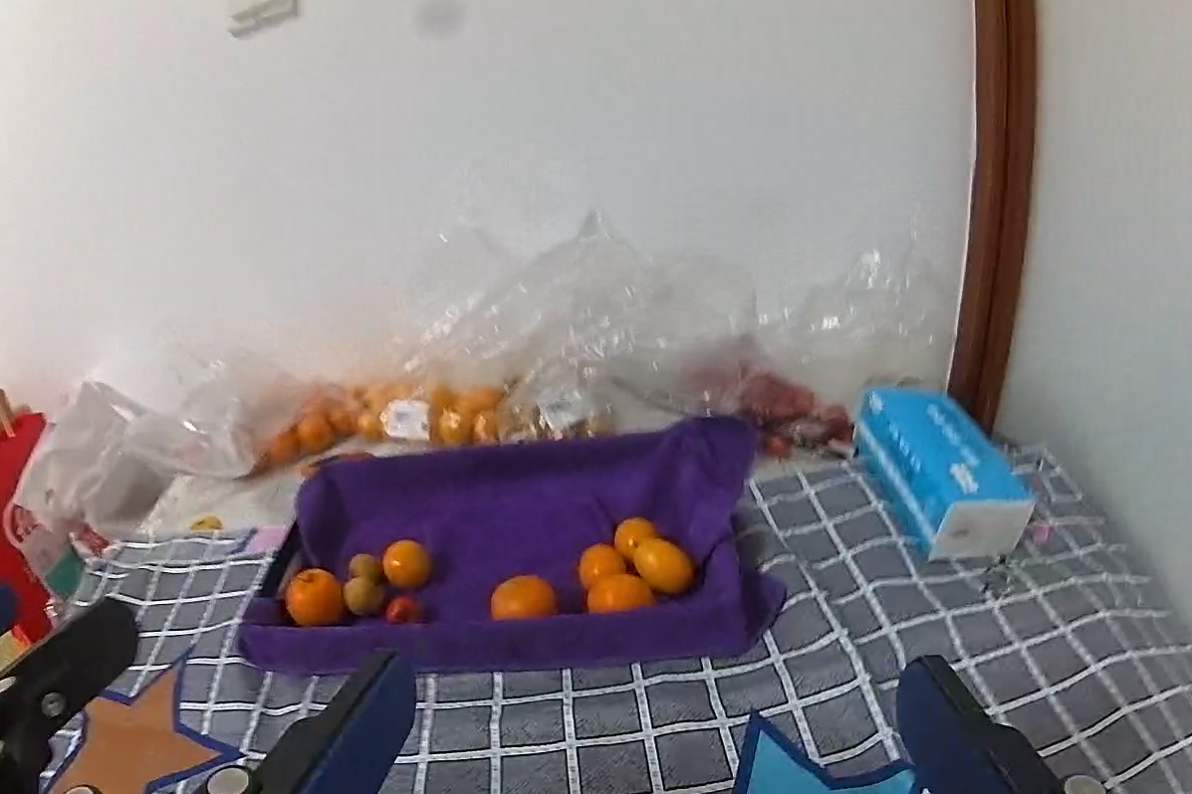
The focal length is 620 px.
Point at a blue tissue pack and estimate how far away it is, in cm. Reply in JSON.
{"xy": [952, 490], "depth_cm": 39.2}
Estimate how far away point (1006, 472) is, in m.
0.413
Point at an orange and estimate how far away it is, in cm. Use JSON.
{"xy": [521, 598], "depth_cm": 36.7}
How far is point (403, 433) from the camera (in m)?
0.578
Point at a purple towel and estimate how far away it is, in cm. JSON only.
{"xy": [521, 507], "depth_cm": 49.3}
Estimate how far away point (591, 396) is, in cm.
55.6
